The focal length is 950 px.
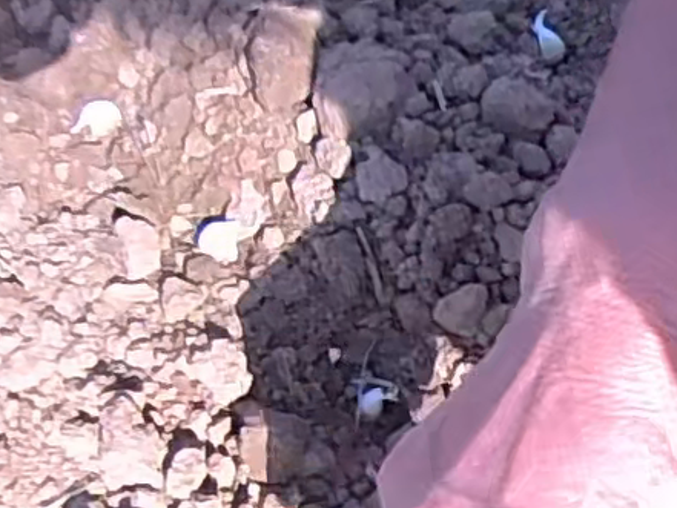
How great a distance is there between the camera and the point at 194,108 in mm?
460

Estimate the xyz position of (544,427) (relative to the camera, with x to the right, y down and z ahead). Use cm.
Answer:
(4.8, 4.0, 22.1)

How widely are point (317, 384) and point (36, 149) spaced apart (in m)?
0.180

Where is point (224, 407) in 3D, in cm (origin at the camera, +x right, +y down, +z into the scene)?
(-4.7, 6.3, 38.7)

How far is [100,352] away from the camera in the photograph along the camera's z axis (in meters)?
0.389

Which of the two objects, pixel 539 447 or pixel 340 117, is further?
pixel 340 117

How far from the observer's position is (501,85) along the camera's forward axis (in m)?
0.428

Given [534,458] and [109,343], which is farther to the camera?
[109,343]

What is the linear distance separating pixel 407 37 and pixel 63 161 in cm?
17.7

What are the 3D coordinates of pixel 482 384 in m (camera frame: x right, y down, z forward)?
(0.037, 0.034, 0.247)

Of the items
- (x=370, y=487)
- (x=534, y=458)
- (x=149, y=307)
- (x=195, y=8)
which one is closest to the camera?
(x=534, y=458)

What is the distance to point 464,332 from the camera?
0.391 m

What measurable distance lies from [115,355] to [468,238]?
15.4cm

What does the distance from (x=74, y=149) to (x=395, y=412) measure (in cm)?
20.5

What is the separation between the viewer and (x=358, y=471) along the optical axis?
37.7cm

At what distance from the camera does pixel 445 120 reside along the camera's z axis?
0.429 metres

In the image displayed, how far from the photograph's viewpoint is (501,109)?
1.386ft

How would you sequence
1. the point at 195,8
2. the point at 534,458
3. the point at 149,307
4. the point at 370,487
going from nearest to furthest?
1. the point at 534,458
2. the point at 370,487
3. the point at 149,307
4. the point at 195,8

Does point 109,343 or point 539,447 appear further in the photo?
point 109,343

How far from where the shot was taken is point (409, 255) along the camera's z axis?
1.307 feet

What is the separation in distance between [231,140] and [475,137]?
0.113 meters

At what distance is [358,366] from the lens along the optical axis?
411 millimetres

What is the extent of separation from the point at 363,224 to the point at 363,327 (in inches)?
1.76
